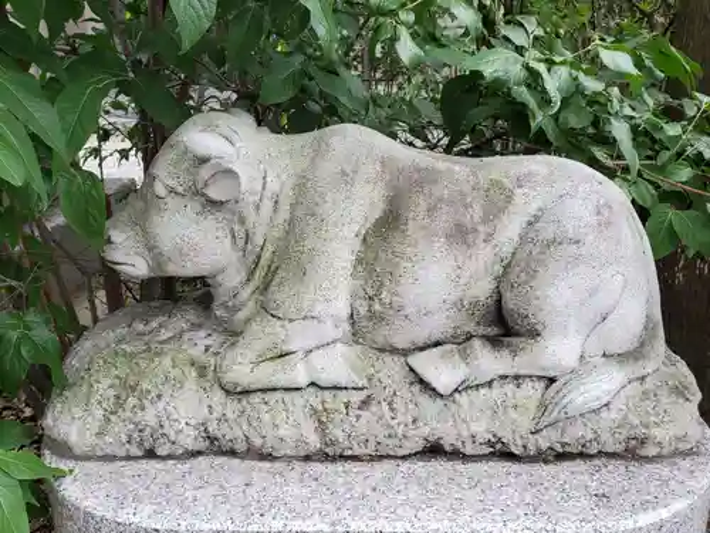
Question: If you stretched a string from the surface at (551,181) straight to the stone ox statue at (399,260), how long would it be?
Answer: That's roughly 0.25 meters.

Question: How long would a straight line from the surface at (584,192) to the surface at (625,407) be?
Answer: ~0.31 meters

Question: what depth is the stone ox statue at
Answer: Approximately 1.83 meters.

